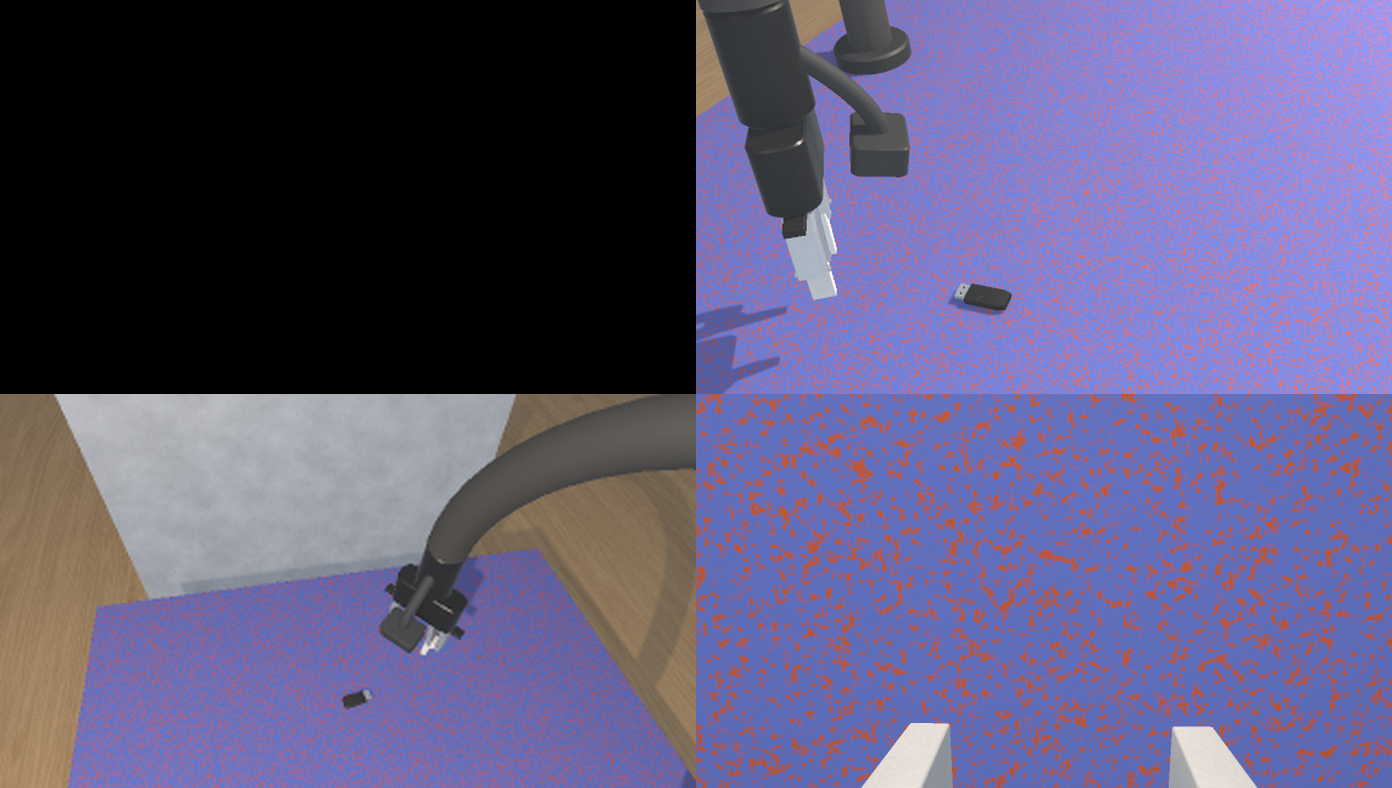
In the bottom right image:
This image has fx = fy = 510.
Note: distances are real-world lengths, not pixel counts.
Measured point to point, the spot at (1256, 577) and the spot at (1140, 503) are 3.8 centimeters apart.
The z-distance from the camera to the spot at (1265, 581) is 13.6 centimeters.
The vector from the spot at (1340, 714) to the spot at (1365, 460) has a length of 7.1 centimeters.
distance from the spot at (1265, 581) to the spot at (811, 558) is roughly 11.9 centimeters
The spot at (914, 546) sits 13.1 centimeters from the camera.
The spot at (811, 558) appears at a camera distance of 13.2 centimeters.
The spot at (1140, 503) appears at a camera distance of 13.0 centimeters.
